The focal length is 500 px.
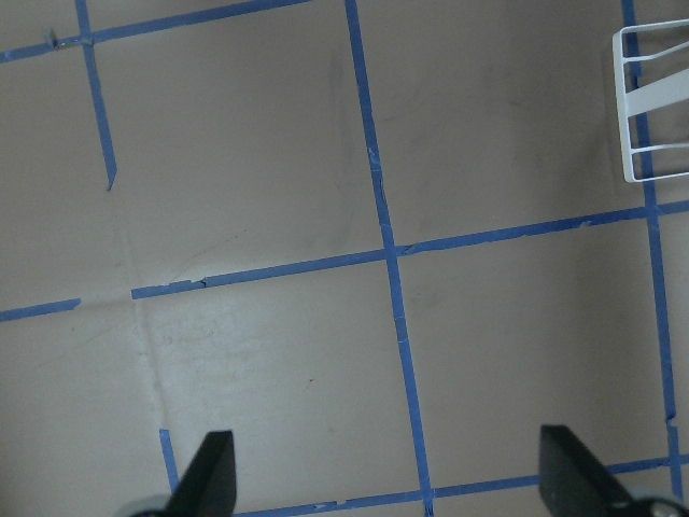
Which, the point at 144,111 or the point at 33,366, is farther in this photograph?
the point at 33,366

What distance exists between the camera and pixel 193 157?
46.3 cm

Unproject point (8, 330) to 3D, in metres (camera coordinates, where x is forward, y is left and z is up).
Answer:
(0.488, 0.332, -0.070)

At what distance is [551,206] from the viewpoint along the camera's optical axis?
0.45 m

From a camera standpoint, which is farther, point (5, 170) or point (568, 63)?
point (5, 170)

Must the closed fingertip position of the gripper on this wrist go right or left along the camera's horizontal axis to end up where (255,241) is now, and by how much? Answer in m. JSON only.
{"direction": "left", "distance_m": 0.097}

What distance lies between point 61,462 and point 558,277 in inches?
20.40

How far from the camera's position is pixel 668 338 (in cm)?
46.2

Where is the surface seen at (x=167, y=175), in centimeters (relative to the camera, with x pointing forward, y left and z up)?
(46.5, 16.7, 7.8)

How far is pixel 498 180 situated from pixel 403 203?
0.290 ft

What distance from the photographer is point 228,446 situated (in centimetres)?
14.0

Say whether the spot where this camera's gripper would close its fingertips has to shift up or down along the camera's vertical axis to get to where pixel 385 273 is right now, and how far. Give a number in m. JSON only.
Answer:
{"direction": "up", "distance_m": 0.044}

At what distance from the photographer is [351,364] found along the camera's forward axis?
47.8cm

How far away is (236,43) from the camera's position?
450 millimetres

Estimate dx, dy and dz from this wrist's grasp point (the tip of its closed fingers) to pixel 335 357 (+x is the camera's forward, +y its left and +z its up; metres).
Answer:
(0.318, 0.023, -0.036)

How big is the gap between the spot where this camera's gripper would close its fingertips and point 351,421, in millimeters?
339

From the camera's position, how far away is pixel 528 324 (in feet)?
1.53

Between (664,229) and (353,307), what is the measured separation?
11.45 inches

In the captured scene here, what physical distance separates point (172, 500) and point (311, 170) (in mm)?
373

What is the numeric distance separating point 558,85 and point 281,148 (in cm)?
25.2

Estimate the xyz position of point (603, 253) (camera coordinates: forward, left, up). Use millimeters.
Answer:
(456, -234, 5)

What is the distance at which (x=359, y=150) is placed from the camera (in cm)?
45.6

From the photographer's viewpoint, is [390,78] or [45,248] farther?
[45,248]

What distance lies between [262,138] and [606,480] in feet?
1.33

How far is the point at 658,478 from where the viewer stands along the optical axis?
0.48 metres
